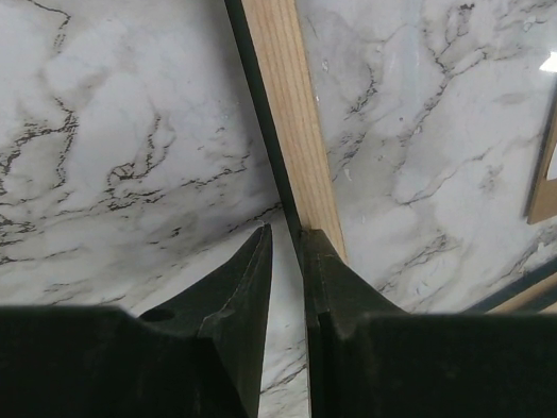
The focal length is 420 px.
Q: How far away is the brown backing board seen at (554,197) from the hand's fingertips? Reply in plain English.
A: Approximately 6.7 inches.
